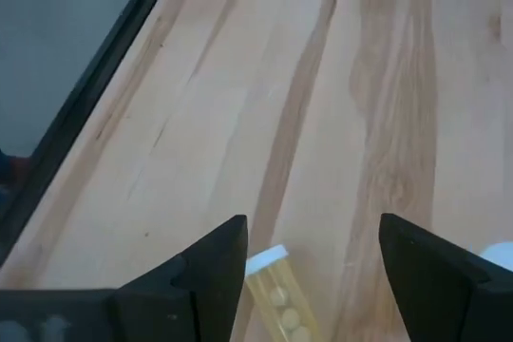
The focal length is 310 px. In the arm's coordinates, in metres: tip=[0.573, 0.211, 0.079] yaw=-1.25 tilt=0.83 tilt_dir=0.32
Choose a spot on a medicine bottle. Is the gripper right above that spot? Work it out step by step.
Medicine bottle: at (280, 291)
Where the gripper would land: (298, 262)
Offset right in the image ≈ -0.010 m
Offset up in the image ≈ -0.016 m
Image right, in the arm's axes = (cos(yaw), sin(yaw)) = (cos(-1.25), sin(-1.25)) = (0.315, -0.949)
Image up, in the arm's axes = (-sin(yaw), cos(yaw)) = (0.949, 0.315)
Move = offset right × image right + offset up × image up = -0.010 × (0.315, -0.949) + (-0.016) × (0.949, 0.315) = (-0.018, 0.004) m
Target = tip + move = (0.573, 0.211) + (-0.018, 0.004) = (0.555, 0.215) m
Distance to move = √((-0.018)² + 0.004²) = 0.018 m
Lined up (within 0.02 m)? 0.018 < 0.02, so yes
